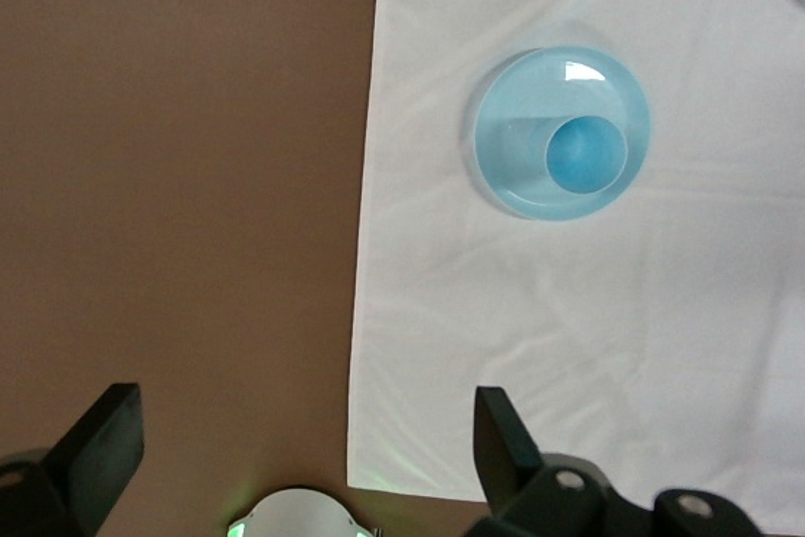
The breadth of the cup is about three inches.
Between the plate at x=585, y=79 and the cup at x=582, y=152, the distance is three inches.
